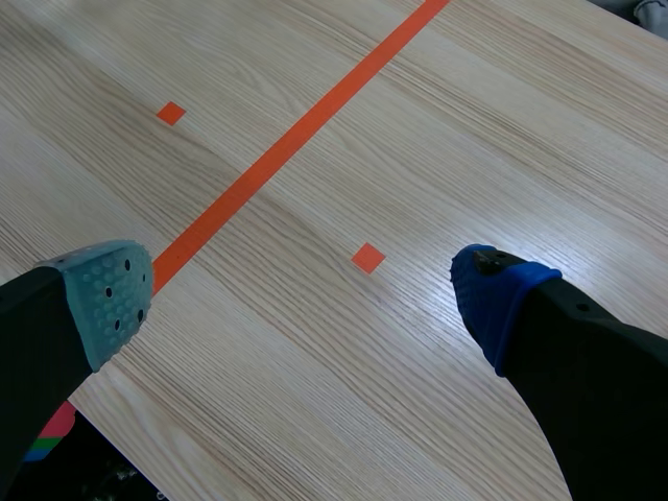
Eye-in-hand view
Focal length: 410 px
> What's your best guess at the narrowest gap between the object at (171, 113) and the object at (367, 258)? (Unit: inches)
8
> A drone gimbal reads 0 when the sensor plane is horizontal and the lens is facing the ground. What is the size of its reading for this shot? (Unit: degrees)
21
